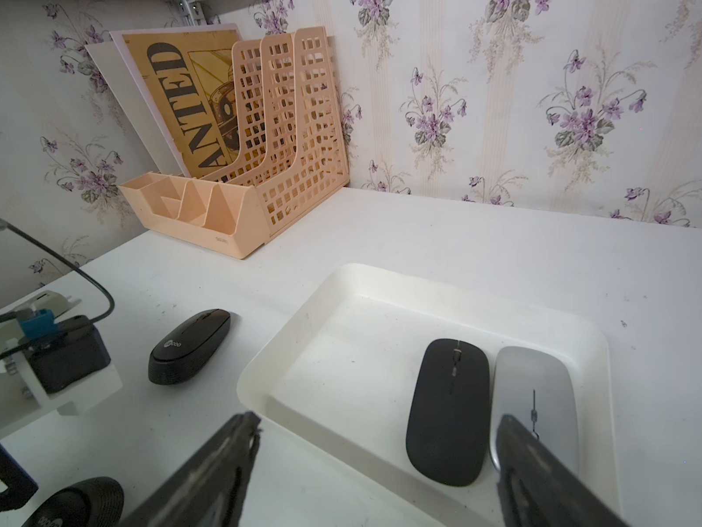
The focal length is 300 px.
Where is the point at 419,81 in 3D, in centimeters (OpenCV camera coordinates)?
(12.6, -30.7, 52.7)

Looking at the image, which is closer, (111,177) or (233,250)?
(233,250)

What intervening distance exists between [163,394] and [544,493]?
13.87 inches

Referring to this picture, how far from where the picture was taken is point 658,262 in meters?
0.337

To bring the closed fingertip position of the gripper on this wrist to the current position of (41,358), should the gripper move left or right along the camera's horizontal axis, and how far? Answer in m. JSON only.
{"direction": "left", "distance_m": 0.192}

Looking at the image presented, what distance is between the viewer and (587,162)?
43.8 cm

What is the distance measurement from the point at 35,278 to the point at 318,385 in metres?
0.627

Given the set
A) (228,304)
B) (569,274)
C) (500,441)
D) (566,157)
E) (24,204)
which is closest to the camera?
(500,441)

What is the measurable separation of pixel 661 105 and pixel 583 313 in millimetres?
301

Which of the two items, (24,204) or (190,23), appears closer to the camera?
(24,204)

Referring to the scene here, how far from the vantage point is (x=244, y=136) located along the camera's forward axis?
638 millimetres

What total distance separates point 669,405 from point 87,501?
1.435 feet

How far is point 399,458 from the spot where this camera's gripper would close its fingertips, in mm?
162

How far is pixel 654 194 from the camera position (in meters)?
0.410

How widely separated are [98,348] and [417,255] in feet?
1.159

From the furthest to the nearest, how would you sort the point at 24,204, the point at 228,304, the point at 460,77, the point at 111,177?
the point at 111,177, the point at 24,204, the point at 460,77, the point at 228,304

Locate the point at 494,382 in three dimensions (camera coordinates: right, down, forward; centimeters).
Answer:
(12.3, 9.5, 24.6)

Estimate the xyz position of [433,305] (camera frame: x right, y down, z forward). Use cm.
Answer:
(9.4, 4.4, 32.9)

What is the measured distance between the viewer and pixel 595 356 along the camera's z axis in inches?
9.37

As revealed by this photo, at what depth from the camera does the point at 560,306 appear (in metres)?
0.314

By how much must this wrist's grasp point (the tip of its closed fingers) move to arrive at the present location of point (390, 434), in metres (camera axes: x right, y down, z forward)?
(0.027, 0.080, 0.146)

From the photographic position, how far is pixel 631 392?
0.232 meters

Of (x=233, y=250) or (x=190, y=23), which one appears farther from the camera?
(x=190, y=23)

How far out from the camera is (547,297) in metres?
0.326

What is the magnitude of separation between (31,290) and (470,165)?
33.16 inches

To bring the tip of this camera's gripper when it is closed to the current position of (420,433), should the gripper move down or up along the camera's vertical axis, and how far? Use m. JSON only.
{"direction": "down", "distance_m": 0.070}

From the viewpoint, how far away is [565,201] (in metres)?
0.479
